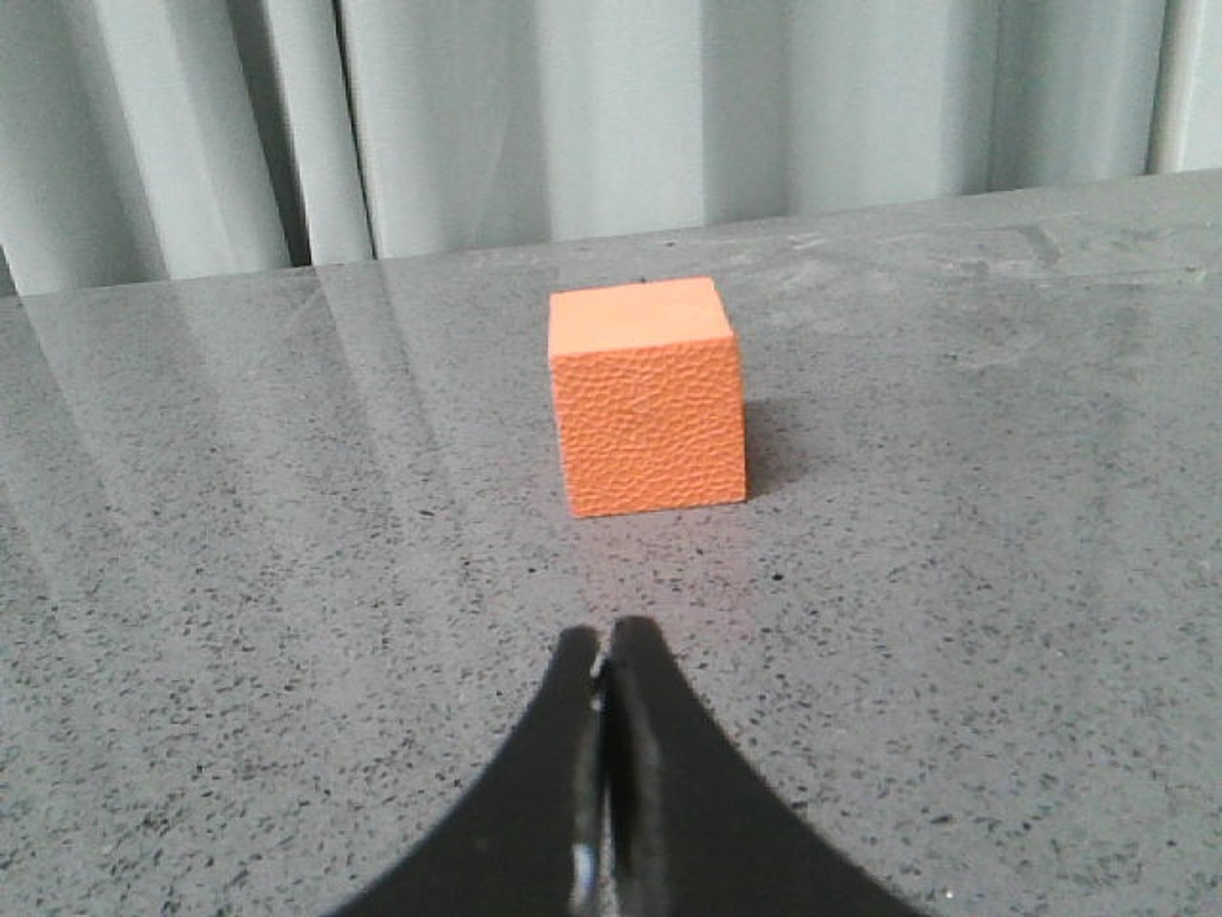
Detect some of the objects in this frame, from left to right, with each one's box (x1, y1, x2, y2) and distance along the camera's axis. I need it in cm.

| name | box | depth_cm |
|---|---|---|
| white curtain | [0, 0, 1222, 292] | 62.5 |
| orange block | [550, 277, 747, 516] | 29.3 |

